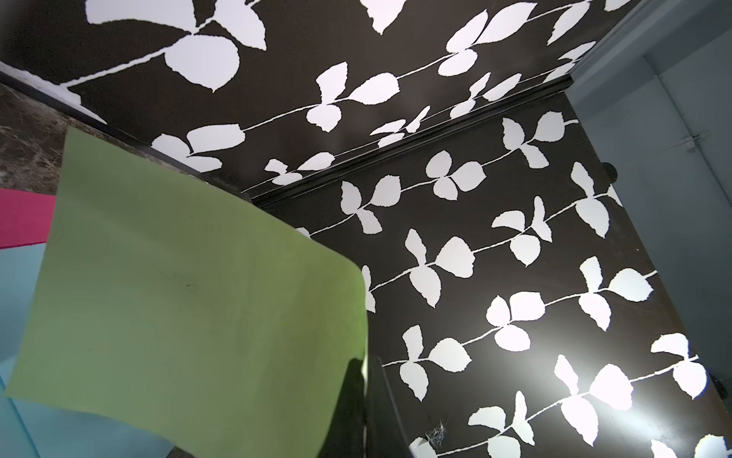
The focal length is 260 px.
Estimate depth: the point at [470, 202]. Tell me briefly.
I'd say 72.8 cm.

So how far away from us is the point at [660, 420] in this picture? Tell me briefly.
Depth: 62.0 cm.

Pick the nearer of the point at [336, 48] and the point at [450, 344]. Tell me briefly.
The point at [336, 48] is nearer the lens.

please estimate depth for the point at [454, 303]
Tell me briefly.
Roughly 69.3 cm from the viewpoint.

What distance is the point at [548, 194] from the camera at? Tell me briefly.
Roughly 71.5 cm.

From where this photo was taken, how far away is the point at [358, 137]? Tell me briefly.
About 62.8 cm from the camera.

